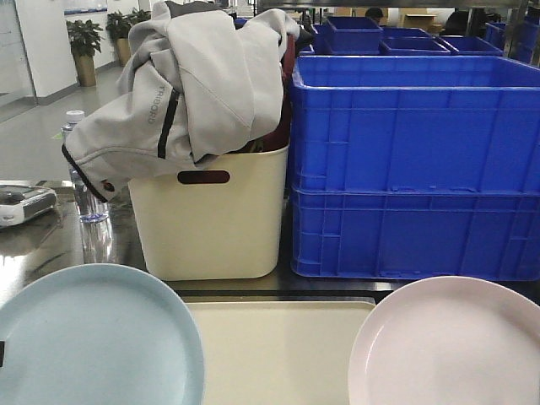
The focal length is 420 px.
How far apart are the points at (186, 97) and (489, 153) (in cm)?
44.1
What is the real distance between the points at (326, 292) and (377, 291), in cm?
8.5
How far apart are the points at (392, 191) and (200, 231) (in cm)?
30.3
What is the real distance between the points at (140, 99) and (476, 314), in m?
0.418
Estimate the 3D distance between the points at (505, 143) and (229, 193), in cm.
41.1
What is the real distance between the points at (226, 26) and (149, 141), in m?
0.197
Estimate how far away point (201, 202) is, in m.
0.629
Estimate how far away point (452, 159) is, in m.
0.619
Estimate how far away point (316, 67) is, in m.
0.854
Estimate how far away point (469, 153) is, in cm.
61.3
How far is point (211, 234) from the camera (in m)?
0.655
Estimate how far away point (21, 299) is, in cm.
34.2
